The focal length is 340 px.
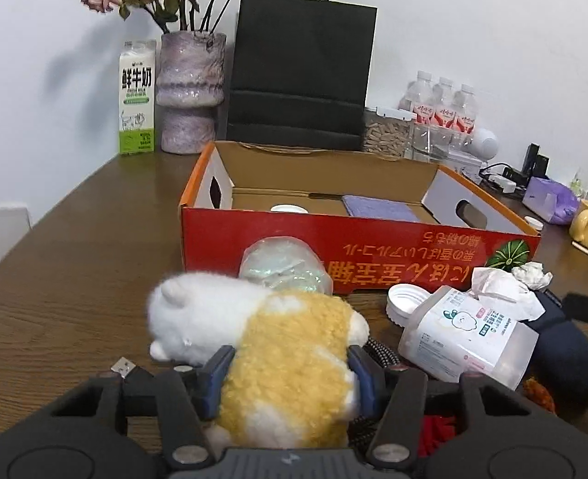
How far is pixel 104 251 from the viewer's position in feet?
0.994

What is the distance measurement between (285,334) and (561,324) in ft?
0.832

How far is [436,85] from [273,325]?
2.543 ft

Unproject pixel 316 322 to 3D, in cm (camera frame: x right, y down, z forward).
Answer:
(0.9, 3.4, 14.0)

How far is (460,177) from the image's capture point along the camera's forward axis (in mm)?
429

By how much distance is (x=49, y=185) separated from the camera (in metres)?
0.726

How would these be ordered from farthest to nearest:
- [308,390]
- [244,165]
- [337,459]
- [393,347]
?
[244,165] → [393,347] → [308,390] → [337,459]

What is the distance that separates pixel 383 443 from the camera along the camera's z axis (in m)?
0.060

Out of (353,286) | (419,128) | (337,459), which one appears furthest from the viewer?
(419,128)

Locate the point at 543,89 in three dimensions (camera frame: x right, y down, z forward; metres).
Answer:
(0.704, -0.446, 0.718)

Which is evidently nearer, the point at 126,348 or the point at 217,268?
the point at 126,348

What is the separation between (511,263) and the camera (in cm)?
28.5

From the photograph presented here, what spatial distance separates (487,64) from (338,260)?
0.785m

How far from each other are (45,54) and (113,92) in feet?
0.768

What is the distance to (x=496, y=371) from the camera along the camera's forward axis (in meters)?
0.164

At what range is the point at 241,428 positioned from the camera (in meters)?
0.095

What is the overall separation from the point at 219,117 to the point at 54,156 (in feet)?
1.473

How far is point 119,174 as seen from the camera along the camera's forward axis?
1.670ft

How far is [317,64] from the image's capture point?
585 millimetres

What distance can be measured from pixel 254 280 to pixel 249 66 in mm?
512

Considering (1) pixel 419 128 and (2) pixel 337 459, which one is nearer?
(2) pixel 337 459

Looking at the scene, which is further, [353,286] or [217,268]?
[353,286]

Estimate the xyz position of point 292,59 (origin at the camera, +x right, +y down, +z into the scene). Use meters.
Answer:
(-0.003, -0.335, 0.578)
